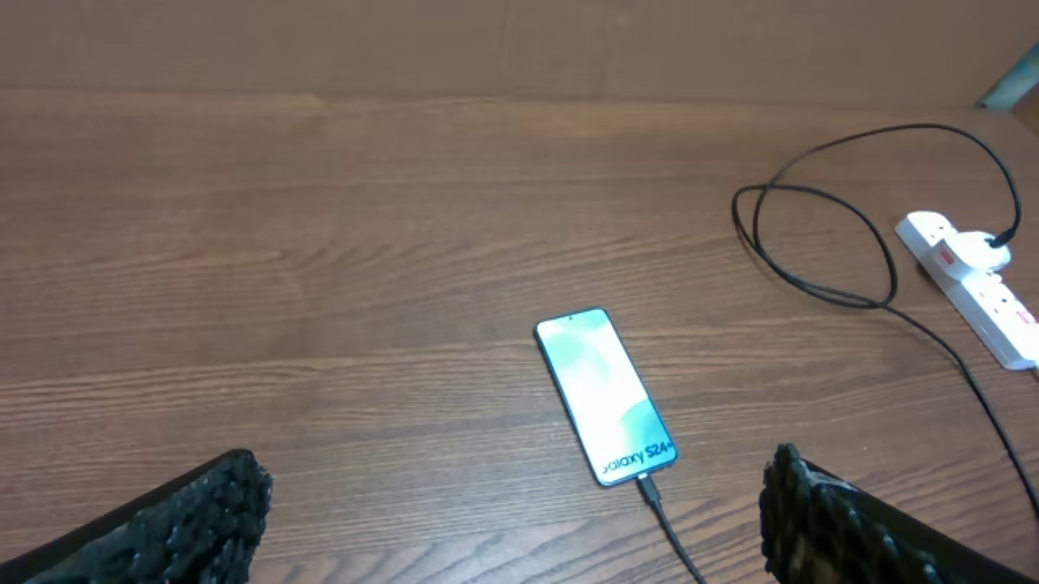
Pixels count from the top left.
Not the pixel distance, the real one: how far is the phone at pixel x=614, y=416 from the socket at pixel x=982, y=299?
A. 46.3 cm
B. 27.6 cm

A

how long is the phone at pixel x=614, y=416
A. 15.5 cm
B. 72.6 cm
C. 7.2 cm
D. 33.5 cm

A

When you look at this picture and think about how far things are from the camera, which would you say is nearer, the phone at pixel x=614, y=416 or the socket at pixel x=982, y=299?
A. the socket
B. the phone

B

